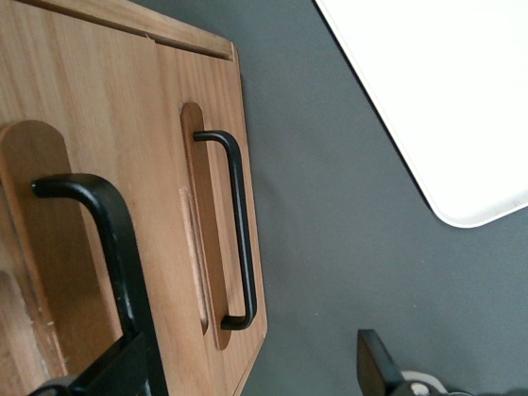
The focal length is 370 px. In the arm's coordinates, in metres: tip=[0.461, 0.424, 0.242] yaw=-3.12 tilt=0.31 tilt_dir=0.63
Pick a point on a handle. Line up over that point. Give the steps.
Handle: pixel (231, 322)
Spot straight below the gripper: (322, 189)
Gap right in the picture ≈ -0.061 m
Gap up in the picture ≈ -0.090 m
Picture right, in the arm's axes = (cos(yaw), sin(yaw)) = (cos(-3.12), sin(-3.12)) = (-1.000, -0.022)
Picture up, in the arm's axes = (-sin(yaw), cos(yaw)) = (0.022, -1.000)
Move = gap right · picture right + gap up · picture up = -0.061 · (-1.000, -0.022) + (-0.090) · (0.022, -1.000) = (0.059, 0.091) m
Goal = tip + move = (0.461, 0.424) + (0.059, 0.091) = (0.520, 0.515) m
Length of the move = √(0.059² + 0.091²) = 0.108 m
Lined up before the move (within 0.02 m)? 0.108 ≥ 0.02, so no
